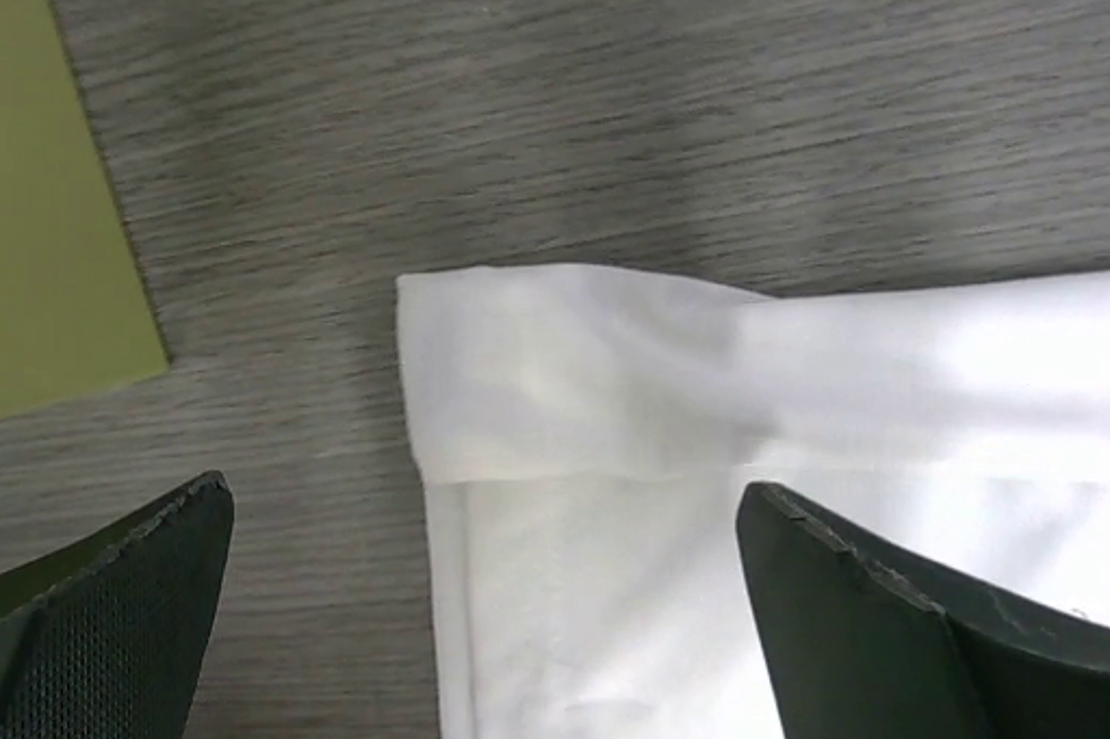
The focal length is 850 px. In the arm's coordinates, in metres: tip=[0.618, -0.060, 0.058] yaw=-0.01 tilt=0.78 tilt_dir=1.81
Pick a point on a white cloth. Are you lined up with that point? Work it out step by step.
White cloth: at (1009, 430)
Spot straight below the gripper: (510, 478)
Gap right in the image ≈ 0.090 m
Gap up in the image ≈ 0.011 m
Image right, in the arm's axes = (cos(yaw), sin(yaw)) = (cos(-0.01), sin(-0.01)) = (1.000, -0.010)
Image up, in the arm's axes = (-sin(yaw), cos(yaw)) = (0.010, 1.000)
Move = gap right · image right + gap up · image up = 0.090 · (1.000, -0.010) + 0.011 · (0.010, 1.000) = (0.090, 0.010) m
New position = tip + move = (0.618, -0.060) + (0.090, 0.010) = (0.708, -0.050) m
Distance to move = √(0.090² + 0.010²) = 0.091 m
Lined up (within 0.02 m)? 0.091 ≥ 0.02, so no
